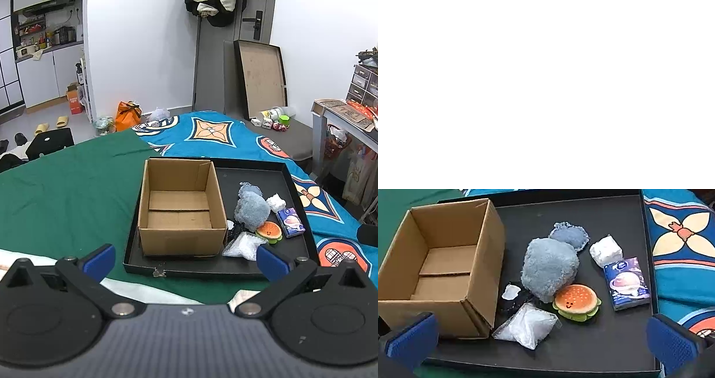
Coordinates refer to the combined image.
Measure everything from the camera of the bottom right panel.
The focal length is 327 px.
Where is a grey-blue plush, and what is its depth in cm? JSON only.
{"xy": [548, 270], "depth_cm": 41.7}
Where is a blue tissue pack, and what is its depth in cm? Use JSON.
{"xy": [627, 283], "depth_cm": 43.0}
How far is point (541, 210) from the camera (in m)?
0.604
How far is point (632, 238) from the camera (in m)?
0.511
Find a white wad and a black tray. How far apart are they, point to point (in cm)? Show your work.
White wad: at (605, 249), depth ~ 47.3 cm
Black tray: at (619, 353), depth ~ 38.0 cm
Difference in the image plane ~ 12.8 cm
Depth difference = 47.3 - 38.0 = 9.3 cm
Distance = sqrt(difference in the image plane**2 + depth difference**2) = sqrt(12.8**2 + 9.3**2) = 15.8 cm
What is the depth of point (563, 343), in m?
0.407
